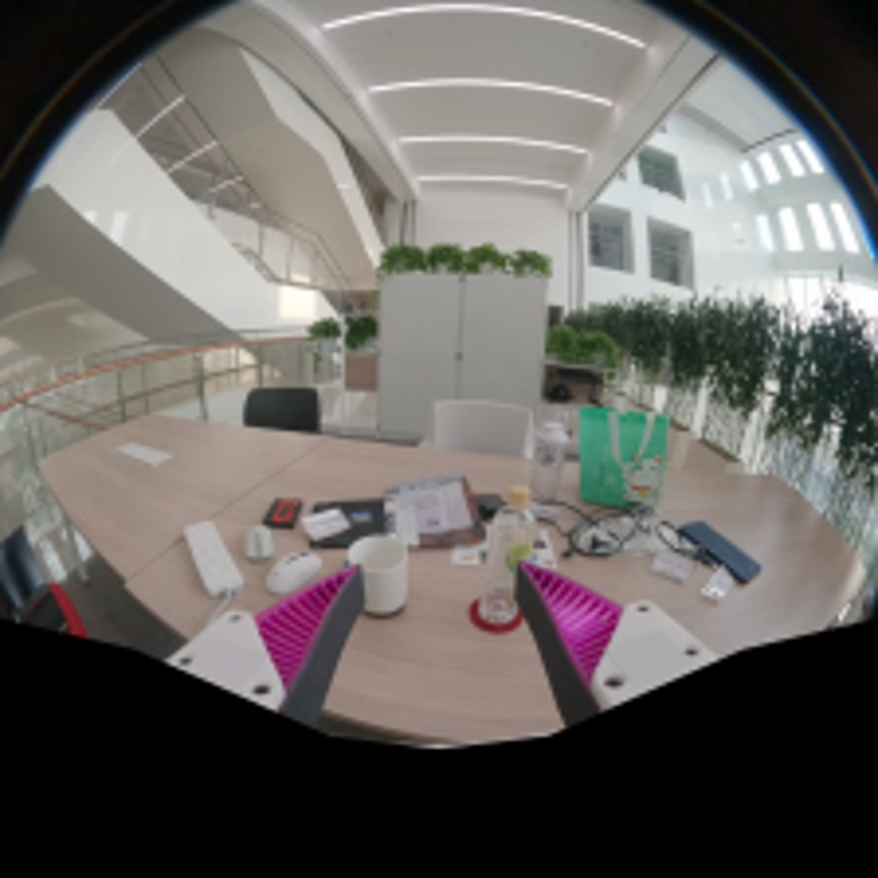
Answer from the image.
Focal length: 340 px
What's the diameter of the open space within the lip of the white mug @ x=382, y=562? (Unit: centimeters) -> 7.6 cm
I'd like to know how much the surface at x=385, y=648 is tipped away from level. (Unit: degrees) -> 0 deg
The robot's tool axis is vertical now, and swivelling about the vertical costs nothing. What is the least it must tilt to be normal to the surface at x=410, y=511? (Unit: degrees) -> 9 deg
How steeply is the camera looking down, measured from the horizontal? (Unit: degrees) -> 18 deg
